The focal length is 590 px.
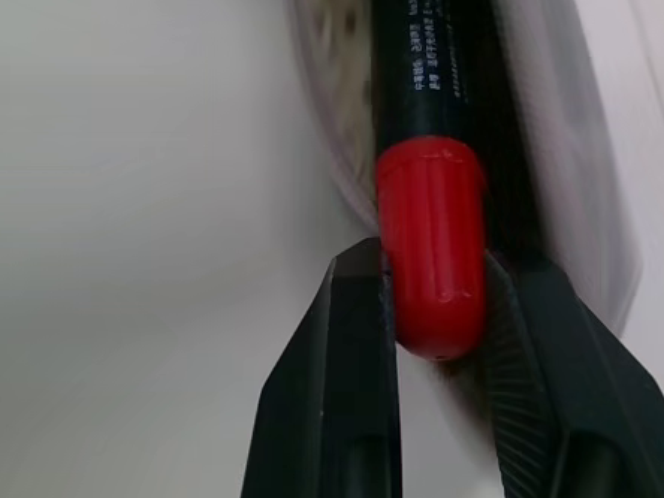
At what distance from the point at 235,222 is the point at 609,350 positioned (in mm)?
93

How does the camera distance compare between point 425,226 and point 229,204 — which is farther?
point 229,204

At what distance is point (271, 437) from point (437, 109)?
59 mm

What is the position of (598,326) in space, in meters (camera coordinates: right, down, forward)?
(0.032, 0.009, 0.070)

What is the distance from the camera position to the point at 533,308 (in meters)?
0.071

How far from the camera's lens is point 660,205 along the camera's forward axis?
26.1cm

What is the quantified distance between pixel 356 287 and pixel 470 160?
0.031 metres

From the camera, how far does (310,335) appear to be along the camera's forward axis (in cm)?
7.2

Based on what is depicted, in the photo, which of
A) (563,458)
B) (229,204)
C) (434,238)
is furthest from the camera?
(229,204)

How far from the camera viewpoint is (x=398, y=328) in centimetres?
8.7

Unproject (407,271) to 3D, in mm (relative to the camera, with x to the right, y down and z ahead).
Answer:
(11, 3, 87)

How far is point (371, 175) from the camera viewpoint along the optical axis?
11.0 cm

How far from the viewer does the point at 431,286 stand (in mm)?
84

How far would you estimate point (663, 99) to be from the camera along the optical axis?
0.949ft

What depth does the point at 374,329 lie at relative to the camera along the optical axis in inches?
2.79

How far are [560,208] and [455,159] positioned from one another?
0.077ft

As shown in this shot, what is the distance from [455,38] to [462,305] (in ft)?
0.161

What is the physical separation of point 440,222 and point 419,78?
0.090ft

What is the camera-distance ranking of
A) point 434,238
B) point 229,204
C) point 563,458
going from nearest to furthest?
point 563,458, point 434,238, point 229,204

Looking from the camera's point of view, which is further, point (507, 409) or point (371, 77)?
point (371, 77)

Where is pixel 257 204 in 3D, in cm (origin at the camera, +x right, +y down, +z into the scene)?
(-1.8, -1.1, 14.3)

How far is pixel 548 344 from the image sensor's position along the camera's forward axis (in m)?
0.066

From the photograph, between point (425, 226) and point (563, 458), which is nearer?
point (563, 458)
